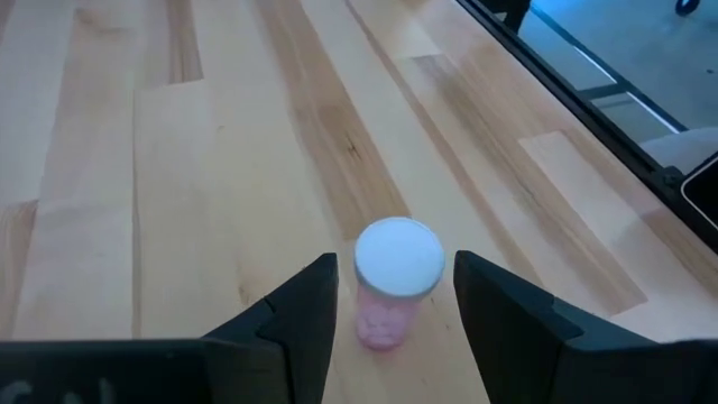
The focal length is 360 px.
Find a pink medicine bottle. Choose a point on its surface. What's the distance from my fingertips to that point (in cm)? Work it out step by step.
Where the fingertips would meet: pixel (396, 269), depth ≈ 11.0 cm
Pink medicine bottle: pixel (397, 250), depth ≈ 10.8 cm
Forward = object depth − fingertip depth = 10.8 − 11.0 = -0.2 cm
Right of the fingertips ≈ 0.0 cm
Down from the fingertips ≈ -0.6 cm
Distance = √(forward² + right² + down²) = √((-0.2)² + 0.0² + (-0.6)²) = 0.6 cm
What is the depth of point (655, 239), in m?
0.190
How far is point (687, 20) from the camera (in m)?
2.187
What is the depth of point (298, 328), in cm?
6.6
